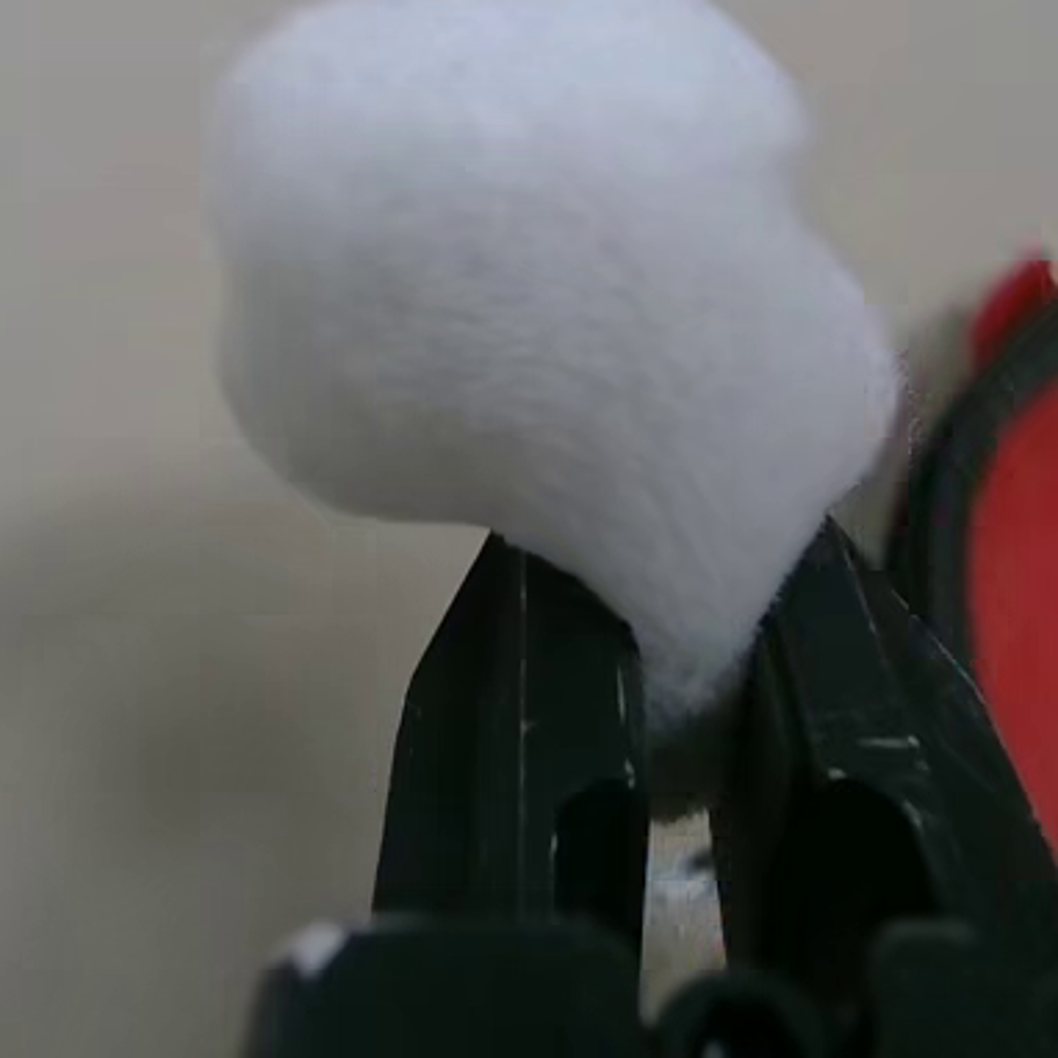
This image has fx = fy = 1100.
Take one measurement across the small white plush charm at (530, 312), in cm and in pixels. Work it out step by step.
Real size ≈ 4.2 cm
Edge pixels: (382, 515), (738, 28)
Size in pixels = √((738 − 382)² + (515 − 28)²) = 603 px
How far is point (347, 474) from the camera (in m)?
0.070
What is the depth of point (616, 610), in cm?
6.7
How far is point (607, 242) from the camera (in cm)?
6.3
